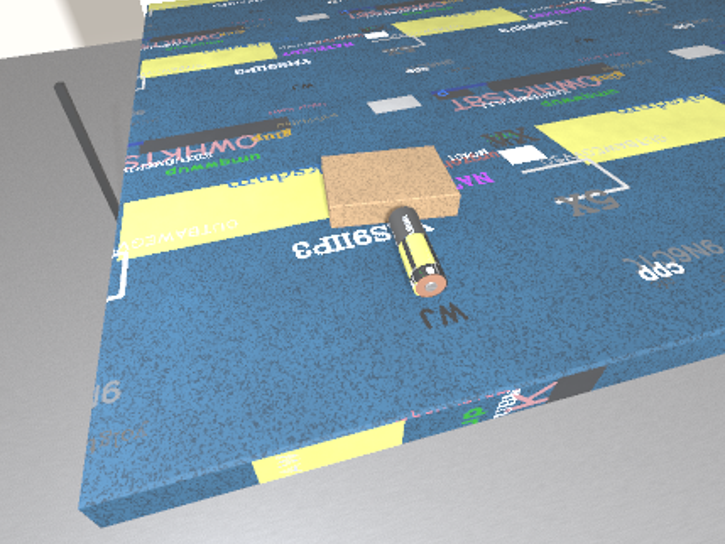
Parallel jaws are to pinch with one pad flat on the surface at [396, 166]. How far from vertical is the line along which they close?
0 deg

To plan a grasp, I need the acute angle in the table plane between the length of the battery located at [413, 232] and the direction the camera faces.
10 deg

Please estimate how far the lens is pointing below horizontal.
43 deg

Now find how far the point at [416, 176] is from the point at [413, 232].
0.07 m

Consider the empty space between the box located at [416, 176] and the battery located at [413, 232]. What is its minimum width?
0.01 m

